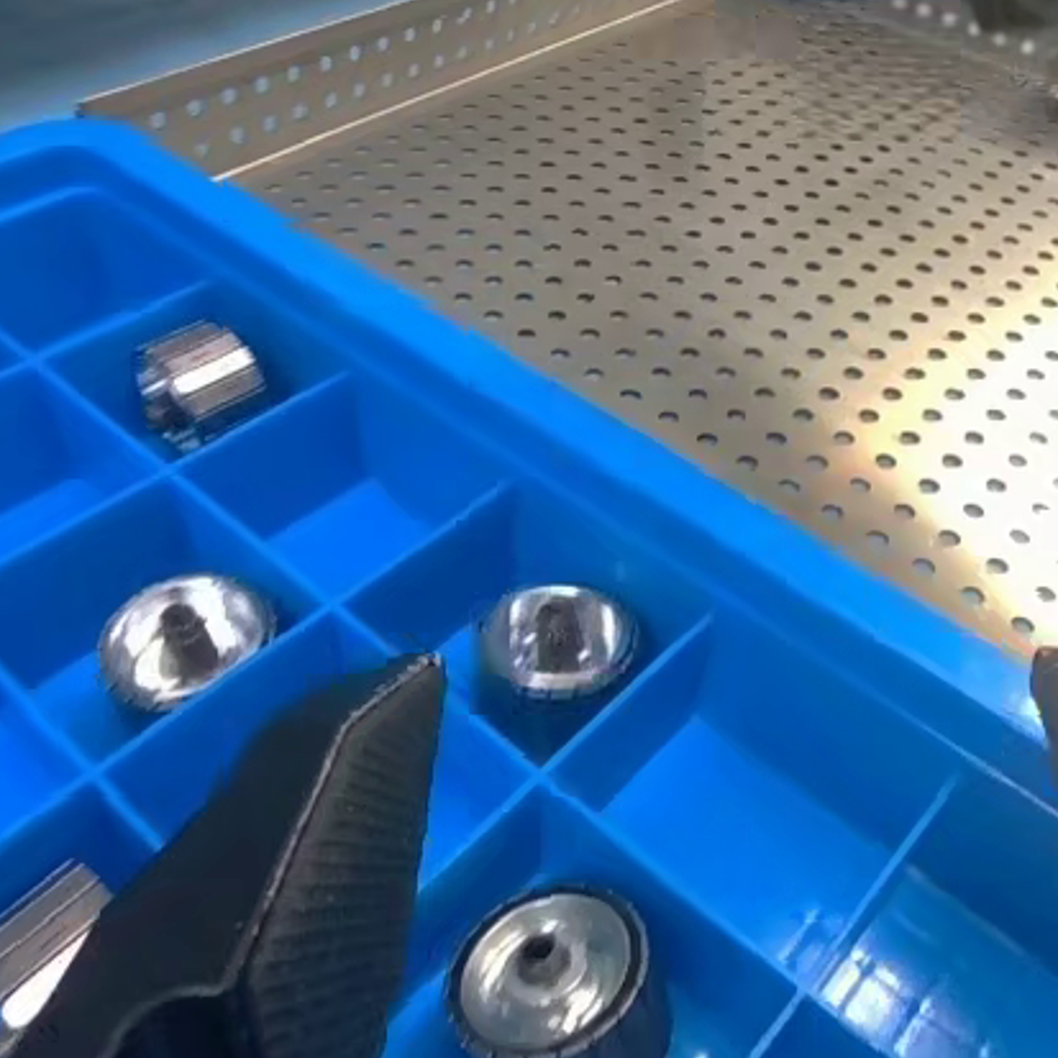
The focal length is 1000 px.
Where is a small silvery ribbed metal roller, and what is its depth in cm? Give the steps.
Location: (557, 1000)
Edges: (473, 1057), (652, 968)
Apparent size = sqrt((652 - 473)^2 + (1057 - 968)^2) = 200 px
Physical size ≈ 3.1 cm
Distance from the camera = focal length * physical size / apparent size = 1000 * 3.1 / 200 = 15.5 cm
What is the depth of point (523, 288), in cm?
35.0
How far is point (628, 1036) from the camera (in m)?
0.157
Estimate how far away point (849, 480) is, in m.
0.293
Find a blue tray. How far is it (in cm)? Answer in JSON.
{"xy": [813, 795], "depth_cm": 20.8}
